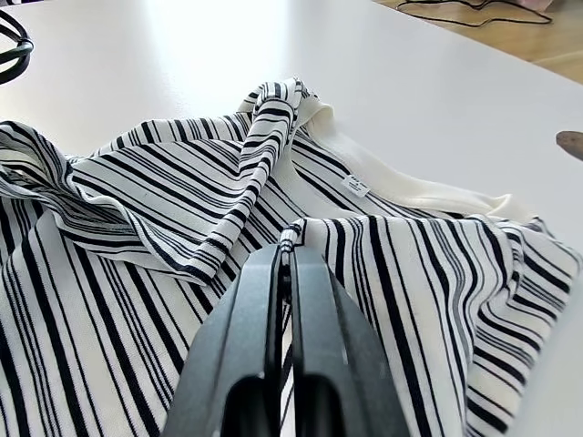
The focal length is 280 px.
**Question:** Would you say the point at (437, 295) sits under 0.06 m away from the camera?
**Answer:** Nope

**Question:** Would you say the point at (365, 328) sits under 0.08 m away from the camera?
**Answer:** Yep

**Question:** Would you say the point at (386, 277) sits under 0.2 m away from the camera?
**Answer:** Yep

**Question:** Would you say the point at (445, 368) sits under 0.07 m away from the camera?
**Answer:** Nope

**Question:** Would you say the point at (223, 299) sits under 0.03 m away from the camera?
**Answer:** Nope

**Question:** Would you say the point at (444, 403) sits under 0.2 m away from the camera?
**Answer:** Yep

